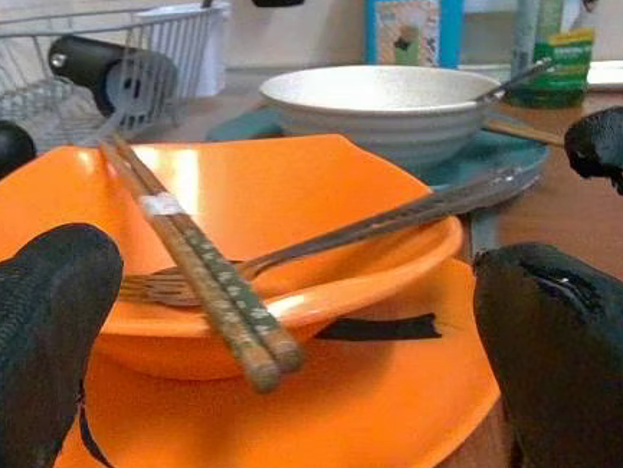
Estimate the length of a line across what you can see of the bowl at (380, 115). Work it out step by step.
Real size ≈ 12.7 cm
Opposite edges: (273, 108), (480, 123)
Size in pixels = sqrt((480 - 273)^2 + (123 - 108)^2) = 208 px
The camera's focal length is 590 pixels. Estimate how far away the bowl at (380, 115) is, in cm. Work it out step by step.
Depth = focal length * real size / size in pixels = 590 * 12.7 / 208 = 36.0 cm
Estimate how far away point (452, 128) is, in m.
0.349
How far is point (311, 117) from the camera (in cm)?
35.4
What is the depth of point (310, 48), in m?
0.779
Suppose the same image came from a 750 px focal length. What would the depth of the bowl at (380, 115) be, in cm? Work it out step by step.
Depth = focal length * real size / size in pixels = 750 * 12.7 / 208 = 45.8 cm
